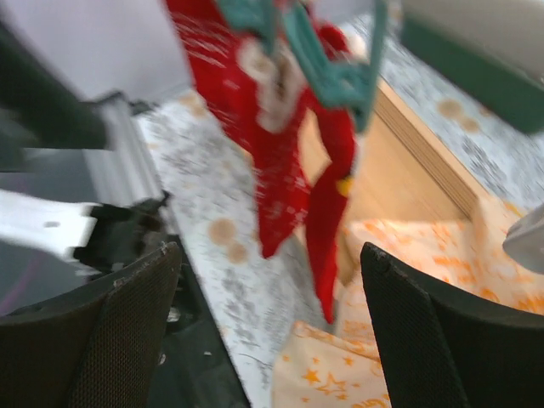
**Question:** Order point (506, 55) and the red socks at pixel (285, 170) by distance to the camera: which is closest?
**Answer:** red socks at pixel (285, 170)

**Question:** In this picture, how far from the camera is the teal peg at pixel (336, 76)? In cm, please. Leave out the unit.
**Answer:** 11.1

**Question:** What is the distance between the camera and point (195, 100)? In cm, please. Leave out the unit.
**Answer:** 57.5

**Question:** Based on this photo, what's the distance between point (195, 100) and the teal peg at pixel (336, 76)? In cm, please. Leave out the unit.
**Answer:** 50.9

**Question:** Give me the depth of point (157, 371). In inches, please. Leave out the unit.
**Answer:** 16.4

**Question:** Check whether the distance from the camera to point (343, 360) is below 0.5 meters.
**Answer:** Yes.

